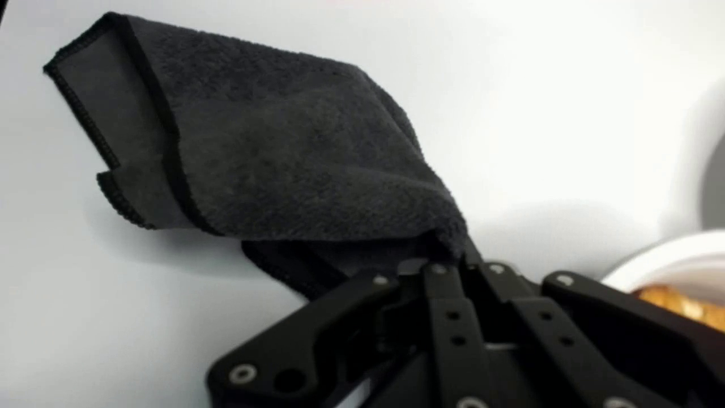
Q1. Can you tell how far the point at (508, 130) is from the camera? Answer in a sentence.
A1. The point at (508, 130) sits 21.7 centimeters from the camera.

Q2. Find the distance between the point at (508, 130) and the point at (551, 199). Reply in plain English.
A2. Straight-line distance, the point at (508, 130) to the point at (551, 199): 4.2 centimeters.

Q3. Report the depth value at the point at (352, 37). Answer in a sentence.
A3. The scene depth at the point at (352, 37) is 22.2 centimeters.

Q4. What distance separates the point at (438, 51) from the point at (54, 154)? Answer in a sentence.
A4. Going straight from the point at (438, 51) to the point at (54, 154) covers 20.4 centimeters.

